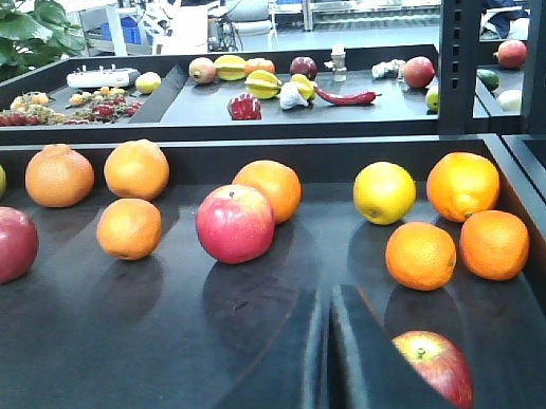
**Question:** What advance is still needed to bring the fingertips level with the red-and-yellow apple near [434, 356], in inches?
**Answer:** roughly 8.0 inches

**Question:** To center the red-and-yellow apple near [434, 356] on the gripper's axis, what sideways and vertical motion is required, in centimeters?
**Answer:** 8.2 centimeters right, then 17.5 centimeters down

